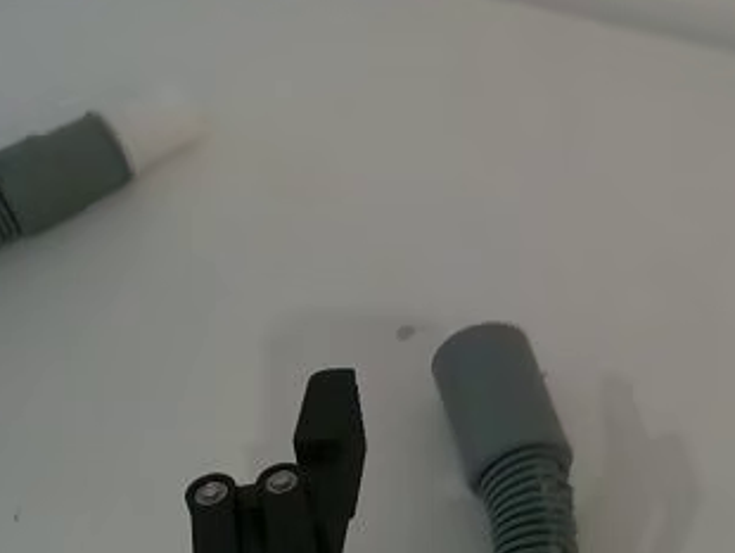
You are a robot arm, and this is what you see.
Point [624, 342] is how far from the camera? It's roughly 28.4 centimeters from the lens.
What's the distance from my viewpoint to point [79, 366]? The depth is 29.5 centimeters.
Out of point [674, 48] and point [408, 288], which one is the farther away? Farther: point [674, 48]
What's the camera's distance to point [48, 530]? Around 26.6 centimeters.
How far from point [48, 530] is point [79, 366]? They're about 5.1 centimeters apart.
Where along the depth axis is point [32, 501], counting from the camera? Around 27.1 centimeters.
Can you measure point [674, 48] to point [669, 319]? Somewhere around 13.7 centimeters.
